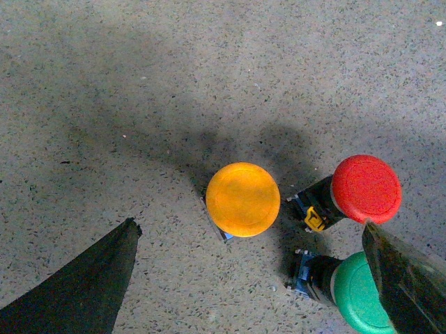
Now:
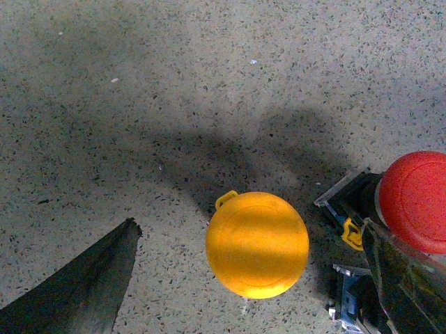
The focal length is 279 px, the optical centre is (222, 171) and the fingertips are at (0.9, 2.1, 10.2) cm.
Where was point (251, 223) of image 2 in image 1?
[241, 182]
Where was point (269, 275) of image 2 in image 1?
[249, 219]
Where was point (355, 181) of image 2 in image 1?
[320, 181]
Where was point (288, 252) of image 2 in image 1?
[265, 205]
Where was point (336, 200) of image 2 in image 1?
[304, 192]
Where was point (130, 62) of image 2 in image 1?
[158, 66]
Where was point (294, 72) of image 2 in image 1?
[285, 98]
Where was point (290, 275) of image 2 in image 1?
[262, 223]
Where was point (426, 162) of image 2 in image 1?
[364, 161]
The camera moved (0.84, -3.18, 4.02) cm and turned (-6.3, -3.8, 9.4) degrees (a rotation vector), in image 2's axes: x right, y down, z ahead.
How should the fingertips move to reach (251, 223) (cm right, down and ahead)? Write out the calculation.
Same point in image 1: (241, 182)
Lens distortion: small
Without the rotation = (241, 182) rotated by (6.3, 3.8, -9.4) degrees = (259, 147)
Shift in y = 147 - 223 = -76 px
Pixels from centre = 147 - 171 = -24 px
Depth = (focal length · move down - pixels from centre · move ahead) / shift = (279 · (-3.18) - (-24) · 4.02) / (-76) = (-887.22 - (-96.48)) / (-76) = -790.74 / (-76) = 10.4 cm
Right of the camera = (x - centre x) · depth / focal length = (251 - 222) · 10.4 / 279 = 1.1 cm
Down from the camera = (y - centre y) · depth / focal length = (223 - 171) · 10.4 / 279 = 1.9 cm
Offset = (right, down, depth) - fingertips = (1.1, 1.9, 10.4) - (0.9, 2.1, 10.2) = (0.2, -0.2, 0.2) cm
If I closed now, would that point be between the fingertips? yes
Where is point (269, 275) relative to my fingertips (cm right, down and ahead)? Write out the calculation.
Same point in image 1: (249, 219)
Lens distortion: small
Without the rotation = (249, 219) rotated by (6.3, 3.8, -9.4) degrees = (272, 182)
Shift in y = 182 - 275 = -93 px
Pixels from centre = 182 - 171 = 11 px
Depth = (focal length · move down - pixels from centre · move ahead) / shift = (279 · (-3.18) - 11 · 4.02) / (-93) = (-887.22 - 44.22) / (-93) = -931.44 / (-93) = 10.0 cm
Right of the camera = (x - centre x) · depth / focal length = (269 - 222) · 10.0 / 279 = 1.7 cm
Down from the camera = (y - centre y) · depth / focal length = (275 - 171) · 10.0 / 279 = 3.7 cm
Offset = (right, down, depth) - fingertips = (1.7, 3.7, 10.0) - (0.9, 2.1, 10.2) = (0.8, 1.6, -0.2) cm
If I closed now, would that point be between the fingertips? maybe
